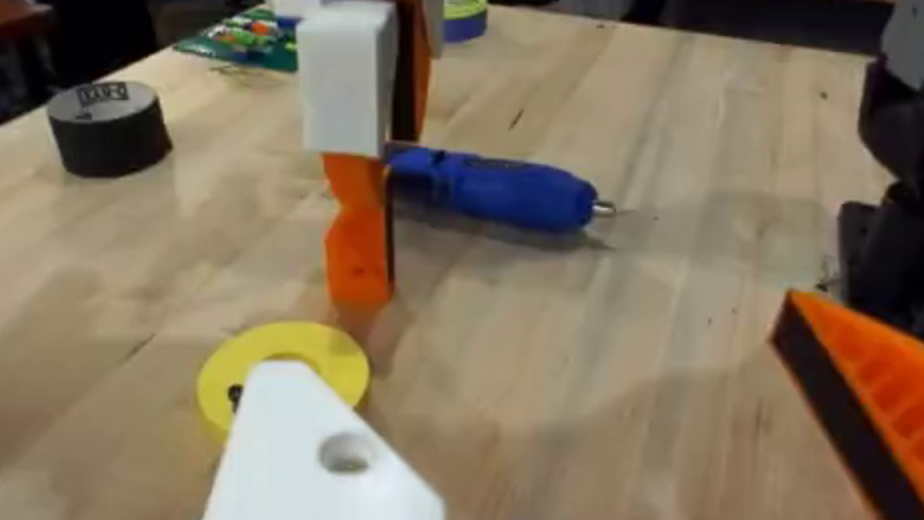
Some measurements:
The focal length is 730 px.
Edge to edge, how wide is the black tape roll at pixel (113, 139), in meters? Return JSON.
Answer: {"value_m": 0.081}
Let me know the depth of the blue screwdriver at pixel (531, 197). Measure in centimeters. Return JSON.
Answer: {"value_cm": 50.8}
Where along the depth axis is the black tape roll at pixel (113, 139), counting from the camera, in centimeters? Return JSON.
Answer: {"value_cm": 57.8}
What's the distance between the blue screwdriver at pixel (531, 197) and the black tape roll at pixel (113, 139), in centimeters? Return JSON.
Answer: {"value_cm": 33.4}
